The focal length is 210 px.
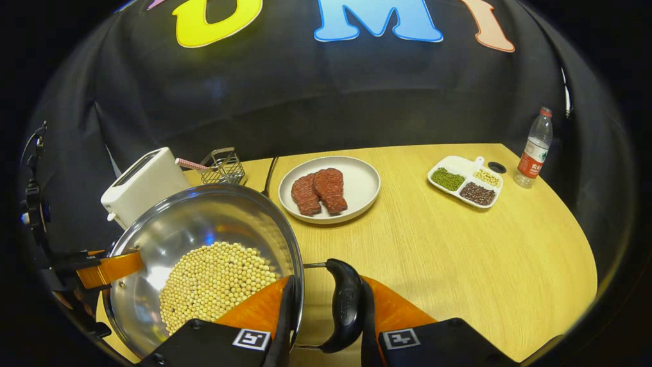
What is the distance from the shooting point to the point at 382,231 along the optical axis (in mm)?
319

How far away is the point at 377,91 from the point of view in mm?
479

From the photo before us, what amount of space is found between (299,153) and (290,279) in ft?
1.681

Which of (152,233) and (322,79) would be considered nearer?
(152,233)

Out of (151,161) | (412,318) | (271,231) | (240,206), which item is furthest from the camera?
(151,161)

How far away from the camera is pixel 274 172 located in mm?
515

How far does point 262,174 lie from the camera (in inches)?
19.86

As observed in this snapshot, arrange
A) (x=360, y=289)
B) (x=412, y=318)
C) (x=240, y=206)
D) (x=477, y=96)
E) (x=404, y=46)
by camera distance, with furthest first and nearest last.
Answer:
(x=477, y=96) > (x=404, y=46) > (x=240, y=206) > (x=360, y=289) > (x=412, y=318)

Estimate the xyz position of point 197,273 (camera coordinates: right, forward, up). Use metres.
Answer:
(-0.149, 0.184, -0.116)

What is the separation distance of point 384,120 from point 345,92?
5.46 inches

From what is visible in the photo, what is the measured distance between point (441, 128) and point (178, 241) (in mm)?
680

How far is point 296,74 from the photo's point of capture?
0.455m

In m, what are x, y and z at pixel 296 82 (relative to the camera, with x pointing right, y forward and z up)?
(-0.074, 0.470, 0.296)

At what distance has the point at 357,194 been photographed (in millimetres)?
399

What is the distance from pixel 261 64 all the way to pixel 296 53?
9.6 cm

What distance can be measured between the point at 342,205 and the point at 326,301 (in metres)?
0.189

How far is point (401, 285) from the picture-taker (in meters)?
0.230

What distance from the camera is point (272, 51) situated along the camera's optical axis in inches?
16.09

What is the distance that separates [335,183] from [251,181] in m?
0.217

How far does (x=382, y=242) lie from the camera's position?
0.301m

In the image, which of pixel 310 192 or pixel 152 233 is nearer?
pixel 152 233

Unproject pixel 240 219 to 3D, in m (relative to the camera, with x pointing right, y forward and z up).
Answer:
(-0.097, 0.216, -0.046)

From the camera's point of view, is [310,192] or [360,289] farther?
[310,192]
